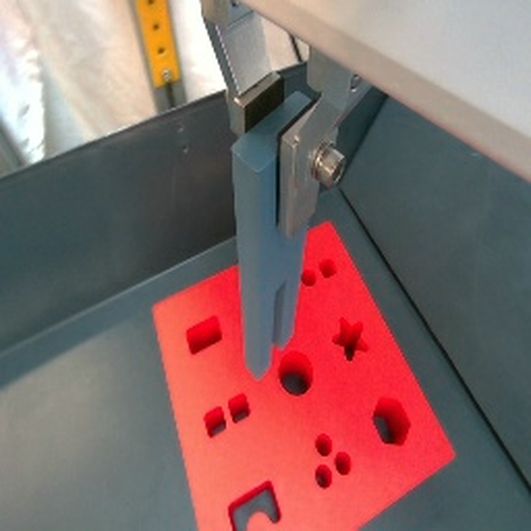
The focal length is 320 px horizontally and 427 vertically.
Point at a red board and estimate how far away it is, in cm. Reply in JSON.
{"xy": [359, 432], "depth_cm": 29.9}
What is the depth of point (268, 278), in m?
0.17
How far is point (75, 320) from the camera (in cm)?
40.6
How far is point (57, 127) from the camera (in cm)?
40.8
